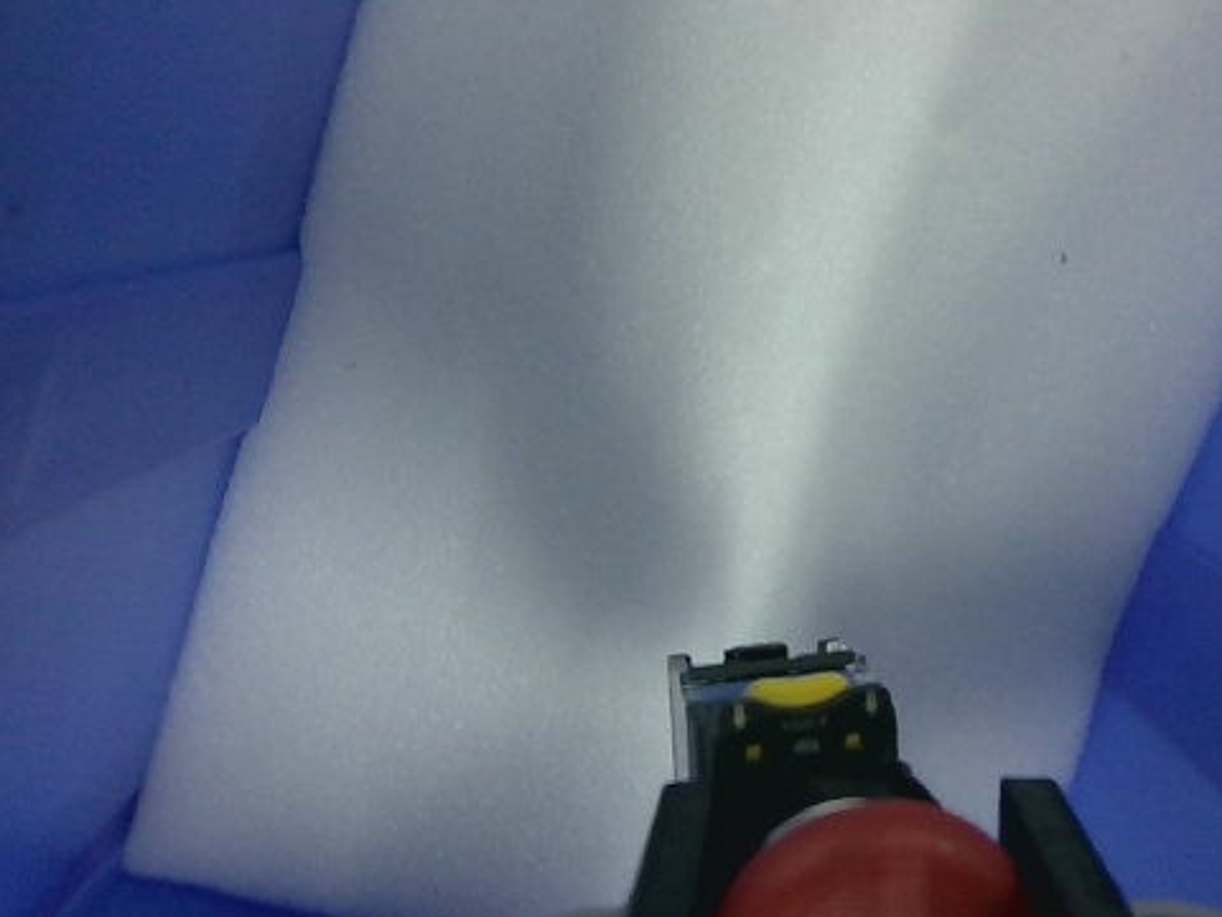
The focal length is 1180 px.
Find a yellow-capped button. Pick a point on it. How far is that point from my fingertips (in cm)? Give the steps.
Where the fingertips would meet: at (856, 849), depth ≈ 16.0 cm
Yellow-capped button: at (800, 691), depth ≈ 17.3 cm
Forward = object depth − fingertip depth = 17.3 − 16.0 = 1.3 cm
Right of the fingertips ≈ -0.7 cm
Down from the fingertips ≈ -1.8 cm
Straight-line distance = √(forward² + right² + down²) = √(1.3² + (-0.7)² + (-1.8)²) = 2.3 cm
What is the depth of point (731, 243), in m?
0.216
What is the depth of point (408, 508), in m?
0.219
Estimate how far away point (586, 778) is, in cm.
23.2
